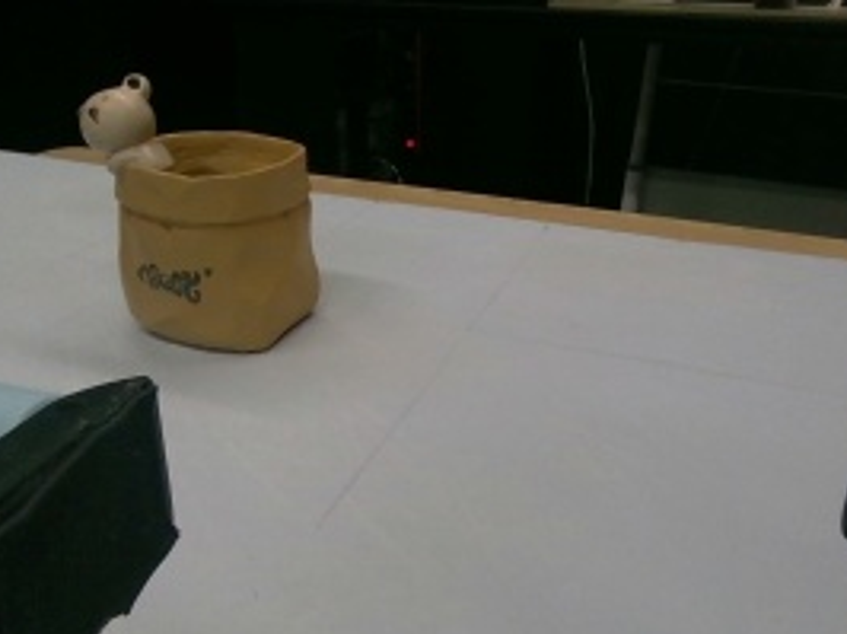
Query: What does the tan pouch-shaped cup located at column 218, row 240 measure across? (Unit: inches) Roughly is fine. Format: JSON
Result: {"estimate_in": 3}
